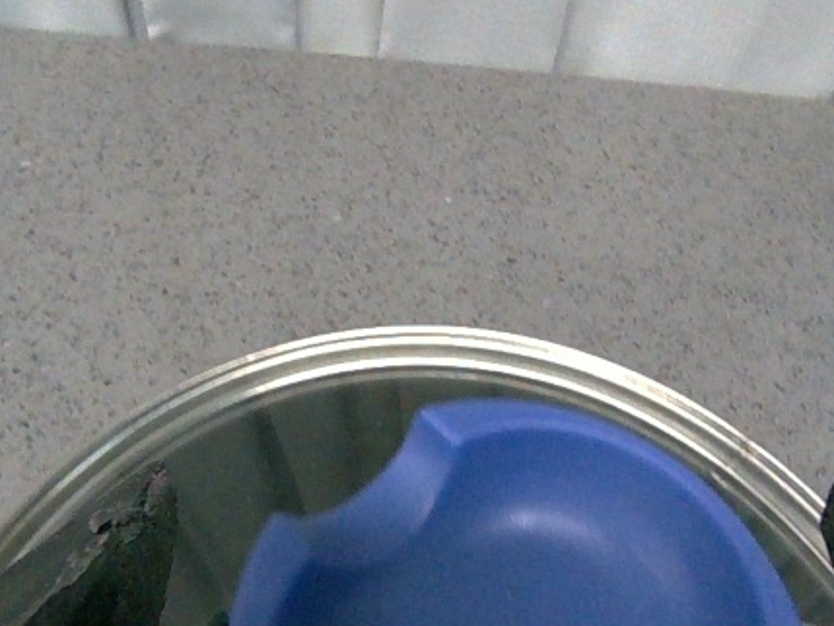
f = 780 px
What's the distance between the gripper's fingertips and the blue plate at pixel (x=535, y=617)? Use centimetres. 1.9 centimetres
